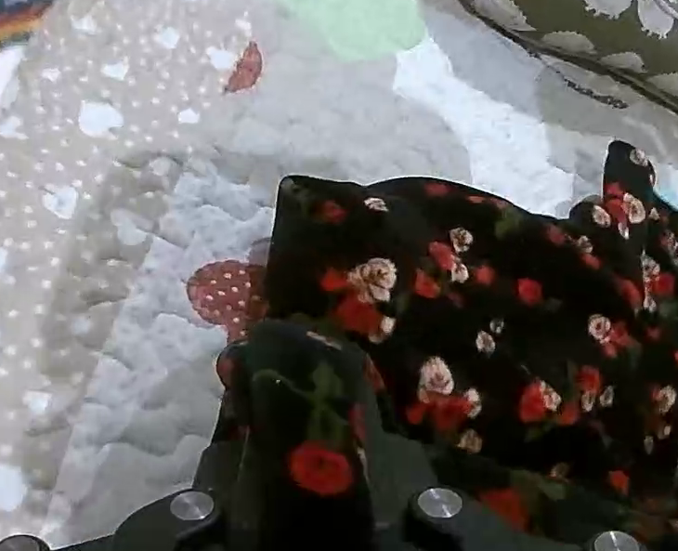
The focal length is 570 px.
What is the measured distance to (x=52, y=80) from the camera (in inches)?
7.88

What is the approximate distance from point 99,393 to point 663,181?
38.1cm

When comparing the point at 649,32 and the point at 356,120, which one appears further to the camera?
the point at 649,32

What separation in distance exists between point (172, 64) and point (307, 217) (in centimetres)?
10.1

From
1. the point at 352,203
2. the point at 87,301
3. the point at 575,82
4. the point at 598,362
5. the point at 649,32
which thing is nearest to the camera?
the point at 87,301

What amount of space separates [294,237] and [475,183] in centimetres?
12.4

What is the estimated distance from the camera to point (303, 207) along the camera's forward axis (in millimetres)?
193

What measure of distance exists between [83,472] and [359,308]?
10.3 cm

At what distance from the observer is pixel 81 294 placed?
175 millimetres

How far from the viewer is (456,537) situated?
2.97 inches

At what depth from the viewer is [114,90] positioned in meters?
0.210

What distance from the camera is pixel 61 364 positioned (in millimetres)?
163

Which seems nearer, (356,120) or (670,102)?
(356,120)

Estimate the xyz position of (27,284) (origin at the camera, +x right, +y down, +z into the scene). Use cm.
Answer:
(-10.2, 0.4, 16.8)

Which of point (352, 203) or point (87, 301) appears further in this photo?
point (352, 203)

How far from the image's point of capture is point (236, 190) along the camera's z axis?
0.217 meters

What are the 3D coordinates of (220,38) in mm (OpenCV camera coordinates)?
(-54, -110, 245)

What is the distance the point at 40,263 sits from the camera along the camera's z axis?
0.172 metres

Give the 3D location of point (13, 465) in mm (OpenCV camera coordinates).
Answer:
(-96, 58, 144)

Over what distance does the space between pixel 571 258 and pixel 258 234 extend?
13.7cm

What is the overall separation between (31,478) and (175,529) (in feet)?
0.323

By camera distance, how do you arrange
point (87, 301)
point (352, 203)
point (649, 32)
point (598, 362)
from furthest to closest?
point (649, 32), point (598, 362), point (352, 203), point (87, 301)

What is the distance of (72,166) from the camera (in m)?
0.190
